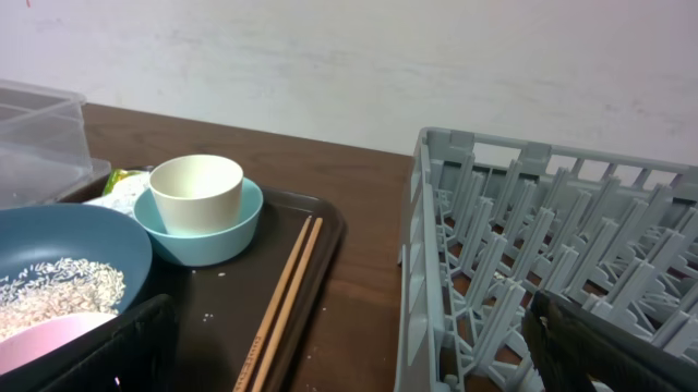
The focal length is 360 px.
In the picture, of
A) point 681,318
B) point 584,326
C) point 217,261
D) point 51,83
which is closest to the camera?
point 584,326

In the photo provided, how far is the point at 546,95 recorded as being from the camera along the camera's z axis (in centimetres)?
53.2

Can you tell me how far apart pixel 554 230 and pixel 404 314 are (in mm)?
271

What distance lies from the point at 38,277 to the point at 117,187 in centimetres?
10.9

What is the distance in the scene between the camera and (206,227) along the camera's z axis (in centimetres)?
29.2

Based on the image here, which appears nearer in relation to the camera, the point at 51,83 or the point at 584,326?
the point at 584,326

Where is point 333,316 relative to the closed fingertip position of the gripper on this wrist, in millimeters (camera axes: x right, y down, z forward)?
(-11, 69, 206)

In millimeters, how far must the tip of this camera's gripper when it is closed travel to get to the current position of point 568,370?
54

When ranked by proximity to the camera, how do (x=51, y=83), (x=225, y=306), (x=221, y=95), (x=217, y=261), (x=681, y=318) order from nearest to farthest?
(x=681, y=318)
(x=225, y=306)
(x=217, y=261)
(x=221, y=95)
(x=51, y=83)

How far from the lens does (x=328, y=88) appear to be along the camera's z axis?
58.8 cm

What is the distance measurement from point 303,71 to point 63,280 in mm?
433

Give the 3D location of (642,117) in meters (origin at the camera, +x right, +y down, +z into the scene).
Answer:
(0.443, -0.116, 0.522)

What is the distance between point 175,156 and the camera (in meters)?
0.527

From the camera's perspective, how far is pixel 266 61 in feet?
1.923

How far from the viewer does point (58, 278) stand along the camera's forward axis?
29.5 cm

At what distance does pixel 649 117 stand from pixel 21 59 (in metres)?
1.091

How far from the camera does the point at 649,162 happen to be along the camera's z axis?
0.423m

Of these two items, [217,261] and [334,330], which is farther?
[217,261]

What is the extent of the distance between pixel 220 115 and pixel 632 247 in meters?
0.646

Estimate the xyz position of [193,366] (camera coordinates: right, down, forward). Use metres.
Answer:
(-0.107, 0.121, 0.247)

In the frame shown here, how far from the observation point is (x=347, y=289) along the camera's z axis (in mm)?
330

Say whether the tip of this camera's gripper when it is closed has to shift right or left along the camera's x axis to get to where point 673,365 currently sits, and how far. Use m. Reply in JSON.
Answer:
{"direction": "right", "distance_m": 0.054}

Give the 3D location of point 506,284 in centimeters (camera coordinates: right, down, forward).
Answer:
(10.4, 5.9, 22.9)

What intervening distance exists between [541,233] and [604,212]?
167 millimetres

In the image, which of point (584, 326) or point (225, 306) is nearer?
point (584, 326)

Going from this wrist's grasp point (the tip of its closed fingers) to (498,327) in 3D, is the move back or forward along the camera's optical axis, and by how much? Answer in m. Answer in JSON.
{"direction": "forward", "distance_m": 0.143}

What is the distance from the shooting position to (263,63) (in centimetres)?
58.9
